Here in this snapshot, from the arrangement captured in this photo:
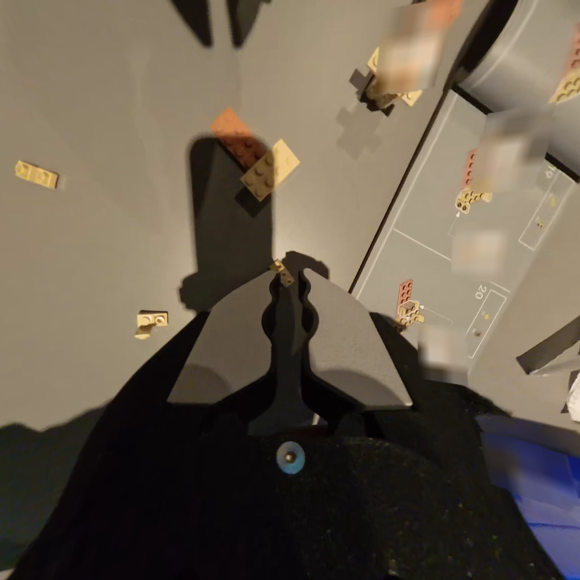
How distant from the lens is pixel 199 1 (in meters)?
0.13

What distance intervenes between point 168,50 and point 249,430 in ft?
0.79

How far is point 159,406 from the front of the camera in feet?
0.20

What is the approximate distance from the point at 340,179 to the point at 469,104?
95 mm

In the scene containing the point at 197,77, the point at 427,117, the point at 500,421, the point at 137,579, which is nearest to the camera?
the point at 137,579

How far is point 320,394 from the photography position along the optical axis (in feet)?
0.23

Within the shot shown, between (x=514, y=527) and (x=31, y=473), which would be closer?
(x=514, y=527)

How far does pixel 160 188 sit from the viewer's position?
0.467 feet

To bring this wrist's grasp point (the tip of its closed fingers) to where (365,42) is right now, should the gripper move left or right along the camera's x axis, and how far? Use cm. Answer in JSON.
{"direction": "right", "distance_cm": 4.5}

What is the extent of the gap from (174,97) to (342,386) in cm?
16.8

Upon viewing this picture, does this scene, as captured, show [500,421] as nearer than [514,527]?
No

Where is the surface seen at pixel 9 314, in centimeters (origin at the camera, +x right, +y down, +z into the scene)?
(-16.3, 1.4, 14.1)

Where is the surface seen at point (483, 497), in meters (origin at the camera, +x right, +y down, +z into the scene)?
(0.038, 0.041, 0.048)

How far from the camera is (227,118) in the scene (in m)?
0.14

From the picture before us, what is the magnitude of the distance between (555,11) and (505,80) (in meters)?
0.03

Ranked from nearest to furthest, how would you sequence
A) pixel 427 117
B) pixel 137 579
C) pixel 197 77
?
pixel 137 579, pixel 197 77, pixel 427 117

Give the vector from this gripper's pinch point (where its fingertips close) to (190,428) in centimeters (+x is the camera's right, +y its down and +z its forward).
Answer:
(-2.4, 4.3, -8.6)

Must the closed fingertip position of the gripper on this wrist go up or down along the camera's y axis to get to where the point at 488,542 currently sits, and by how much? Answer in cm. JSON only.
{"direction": "down", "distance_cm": 5.1}

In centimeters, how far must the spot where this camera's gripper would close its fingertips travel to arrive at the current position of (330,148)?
8.4

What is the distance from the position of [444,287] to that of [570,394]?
0.18 m

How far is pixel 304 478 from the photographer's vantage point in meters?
0.05

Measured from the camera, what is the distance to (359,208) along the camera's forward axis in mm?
163

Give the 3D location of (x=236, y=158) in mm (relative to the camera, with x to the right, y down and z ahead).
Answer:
(-31, -77, 142)

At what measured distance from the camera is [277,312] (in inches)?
6.64

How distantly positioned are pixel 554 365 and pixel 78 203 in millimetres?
365

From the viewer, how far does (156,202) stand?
0.470 feet
